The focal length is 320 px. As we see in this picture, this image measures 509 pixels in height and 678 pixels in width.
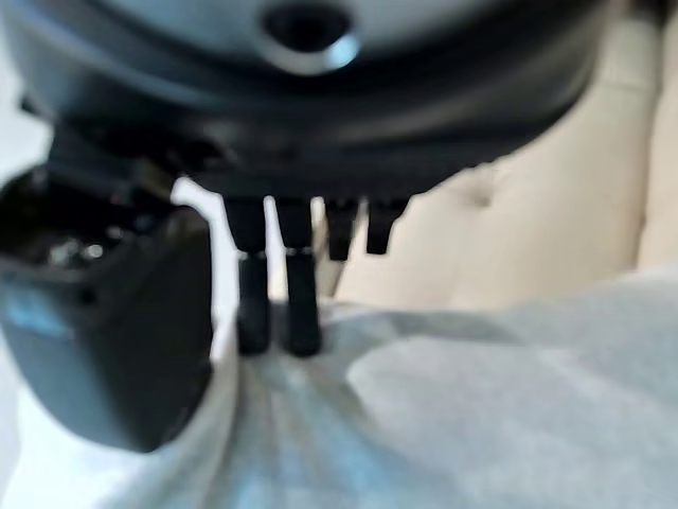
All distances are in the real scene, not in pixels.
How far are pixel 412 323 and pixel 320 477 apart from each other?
0.206ft

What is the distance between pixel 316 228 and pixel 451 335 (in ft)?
0.228

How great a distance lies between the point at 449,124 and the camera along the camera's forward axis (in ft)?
0.176

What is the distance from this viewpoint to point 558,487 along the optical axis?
9.7 cm

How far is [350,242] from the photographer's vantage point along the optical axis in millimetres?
123

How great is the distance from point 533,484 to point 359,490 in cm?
5.4

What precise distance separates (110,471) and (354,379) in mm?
72

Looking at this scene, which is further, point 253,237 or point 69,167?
point 253,237

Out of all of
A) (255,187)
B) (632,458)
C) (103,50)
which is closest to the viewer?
(103,50)

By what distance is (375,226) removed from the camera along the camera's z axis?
4.52 inches

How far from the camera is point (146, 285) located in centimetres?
5.8

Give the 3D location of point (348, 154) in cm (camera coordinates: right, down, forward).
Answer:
(0.2, -2.0, 5.8)

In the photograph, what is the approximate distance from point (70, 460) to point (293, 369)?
0.205ft

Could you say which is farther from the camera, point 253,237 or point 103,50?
point 253,237

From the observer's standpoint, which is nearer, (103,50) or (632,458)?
(103,50)

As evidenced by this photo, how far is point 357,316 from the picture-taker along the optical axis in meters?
0.132

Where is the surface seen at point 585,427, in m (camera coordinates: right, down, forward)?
(0.083, 0.054, 0.106)

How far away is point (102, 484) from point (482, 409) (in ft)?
0.365

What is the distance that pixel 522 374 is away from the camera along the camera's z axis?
0.117 metres

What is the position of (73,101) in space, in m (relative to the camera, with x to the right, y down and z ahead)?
(-0.040, -0.025, 0.048)

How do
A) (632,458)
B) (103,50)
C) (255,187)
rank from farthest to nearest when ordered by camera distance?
(632,458) > (255,187) > (103,50)

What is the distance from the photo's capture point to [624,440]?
10.4 centimetres

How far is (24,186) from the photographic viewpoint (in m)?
0.055
